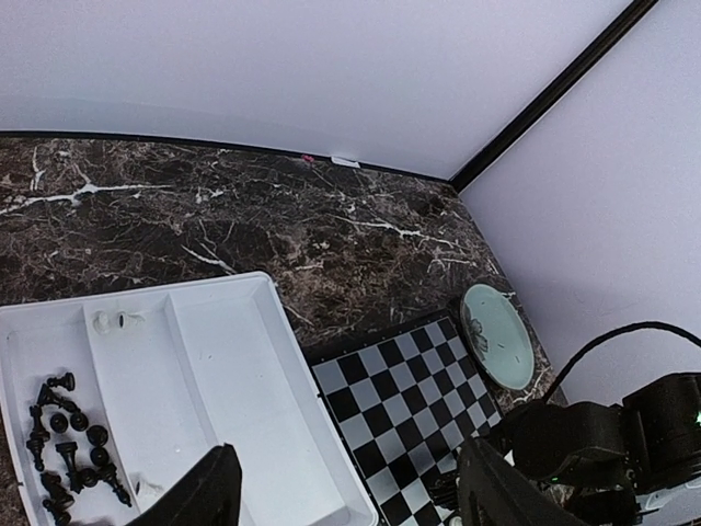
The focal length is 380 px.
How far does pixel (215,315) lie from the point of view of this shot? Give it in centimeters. around 36.0 centimeters
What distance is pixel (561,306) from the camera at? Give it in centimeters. around 73.2 centimeters
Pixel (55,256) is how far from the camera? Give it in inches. around 11.5 inches
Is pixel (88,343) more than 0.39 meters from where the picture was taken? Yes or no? no
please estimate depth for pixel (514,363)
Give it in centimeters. around 59.0 centimeters
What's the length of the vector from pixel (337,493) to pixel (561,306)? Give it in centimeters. around 65.3 centimeters
